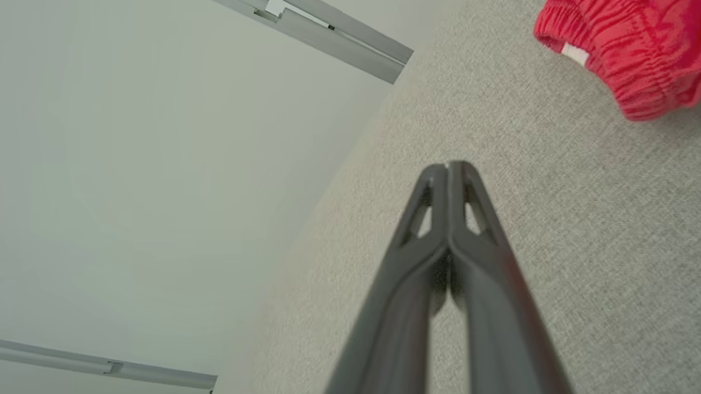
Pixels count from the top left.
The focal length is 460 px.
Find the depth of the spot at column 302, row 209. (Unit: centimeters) Around 98.6 cm.
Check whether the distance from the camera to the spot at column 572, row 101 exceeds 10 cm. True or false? True.
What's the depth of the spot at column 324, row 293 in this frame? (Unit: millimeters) It's about 411 mm away.
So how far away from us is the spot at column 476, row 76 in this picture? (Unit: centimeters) That's 28.7 cm.
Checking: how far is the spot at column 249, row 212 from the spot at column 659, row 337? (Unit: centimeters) Somewhere around 89.8 cm.
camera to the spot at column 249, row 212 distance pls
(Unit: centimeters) Around 98.9 cm.
